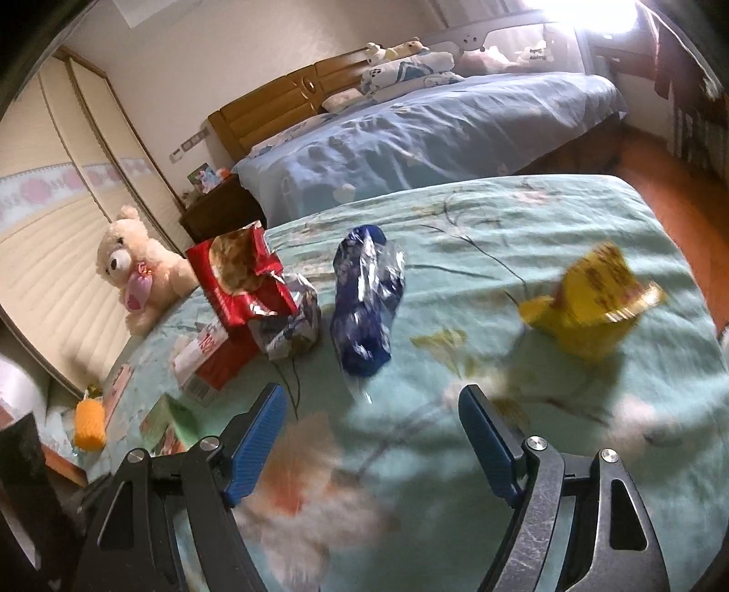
> Depth of the blue wrapper at pixel (x=364, y=301) from the viewer, in cm? Digits only.
15.0
> Estimate the depth separation of the surface at (x=503, y=157) relative to the surface at (x=262, y=535). (in cm) Digits only.
41.6
> Looking at this photo, what's the depth of the yellow bag at pixel (x=587, y=305), in cm? Digits only.
8.9
> Please give distance of the yellow bag at pixel (x=587, y=305) from the blue wrapper at pixel (x=364, y=301). (in cm) Digits only.
11.0
> Out of the surface at (x=218, y=325) and the surface at (x=294, y=199), which is closer in?
surface at (x=218, y=325)
> So is the surface at (x=461, y=338) further from the camera than 30 cm, would you say? Answer yes or no.
no
> Where along the depth axis is the surface at (x=238, y=511), counting from the camera, in cm? Digits only.
12.7
